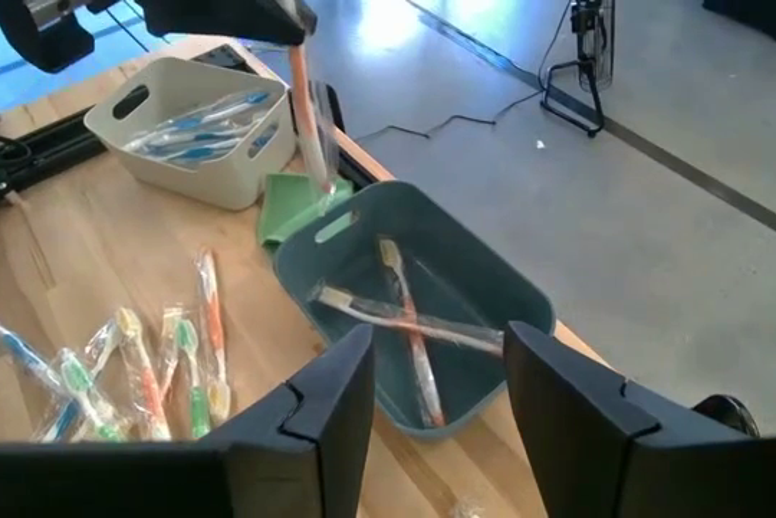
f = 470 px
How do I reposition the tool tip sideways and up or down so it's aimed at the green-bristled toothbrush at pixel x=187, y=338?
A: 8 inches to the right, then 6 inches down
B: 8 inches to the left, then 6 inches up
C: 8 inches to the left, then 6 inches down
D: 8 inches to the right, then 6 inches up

C

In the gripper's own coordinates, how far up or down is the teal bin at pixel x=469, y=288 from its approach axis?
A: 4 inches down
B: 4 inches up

A

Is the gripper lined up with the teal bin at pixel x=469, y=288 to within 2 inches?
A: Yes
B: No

B

